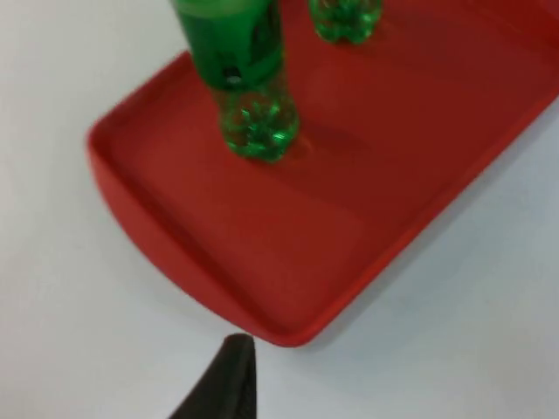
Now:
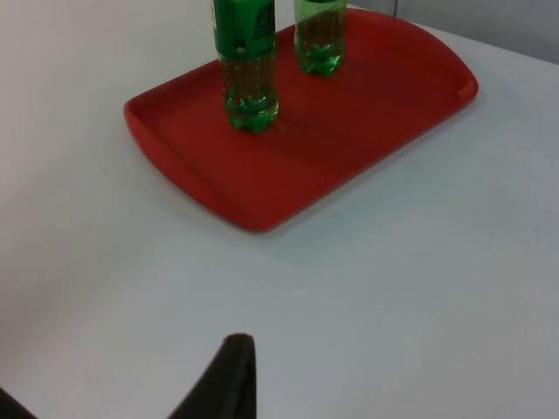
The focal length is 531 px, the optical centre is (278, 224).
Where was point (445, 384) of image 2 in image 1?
out of view
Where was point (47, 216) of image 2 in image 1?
[11, 337]
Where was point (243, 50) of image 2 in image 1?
[238, 79]
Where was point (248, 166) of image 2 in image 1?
[268, 224]
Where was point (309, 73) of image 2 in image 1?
[336, 43]
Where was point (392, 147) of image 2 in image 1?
[473, 171]
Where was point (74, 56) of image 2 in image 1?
[8, 49]
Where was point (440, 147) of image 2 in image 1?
[544, 160]
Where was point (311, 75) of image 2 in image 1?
[339, 45]
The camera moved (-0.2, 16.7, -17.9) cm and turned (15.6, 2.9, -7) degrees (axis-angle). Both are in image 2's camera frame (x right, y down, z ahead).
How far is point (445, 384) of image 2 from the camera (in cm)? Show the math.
In image 1: out of view, so can't triangulate
Depth ≈ 40.1 cm
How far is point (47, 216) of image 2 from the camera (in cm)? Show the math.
In image 1: (11, 337)
Lens distortion: small
Corrected for the turn = (11, 337) rotated by (-15.6, -2.9, 7) degrees = (-74, 466)
Shift in y = 466 - 216 = 250 px
Pixels from centre = 466 - 224 = 242 px
Depth = (focal length · move down - pixels from centre · move ahead) / shift = (531 · 16.7 - 242 · (-17.9)) / 250 = (8867.7 - (-4331.8)) / 250 = 13199.5 / 250 = 52.8 cm
